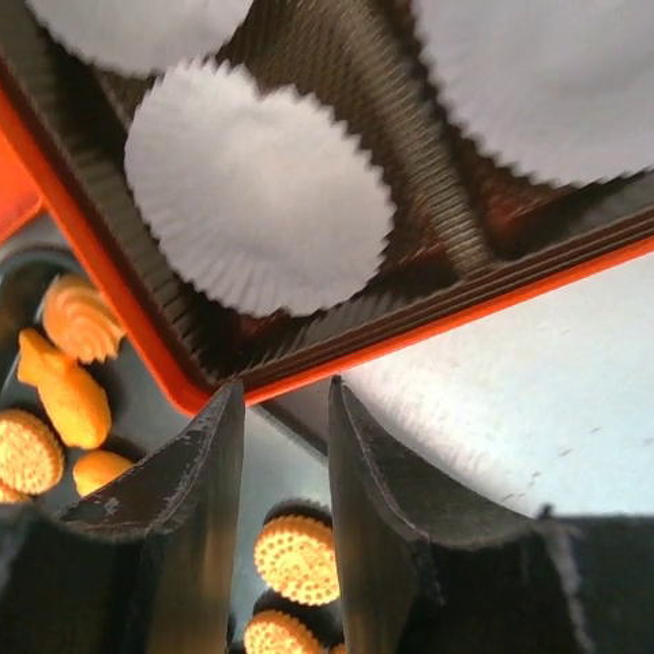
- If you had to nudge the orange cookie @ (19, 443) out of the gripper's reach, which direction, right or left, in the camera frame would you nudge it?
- left
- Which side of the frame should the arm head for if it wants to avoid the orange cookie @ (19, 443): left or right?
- right
